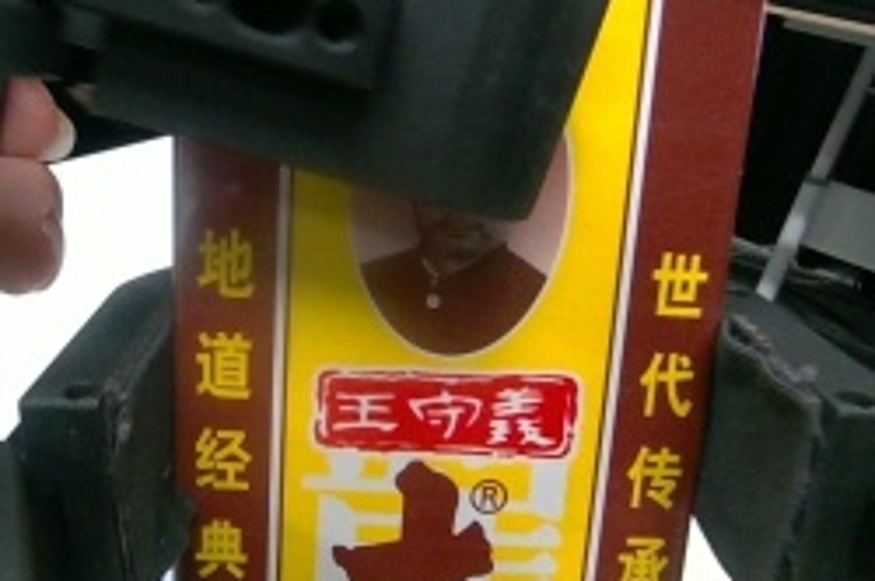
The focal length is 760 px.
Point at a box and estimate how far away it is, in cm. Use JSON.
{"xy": [446, 365], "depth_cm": 7.3}
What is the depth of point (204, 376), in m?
0.072
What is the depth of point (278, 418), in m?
0.073
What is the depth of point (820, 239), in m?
1.621
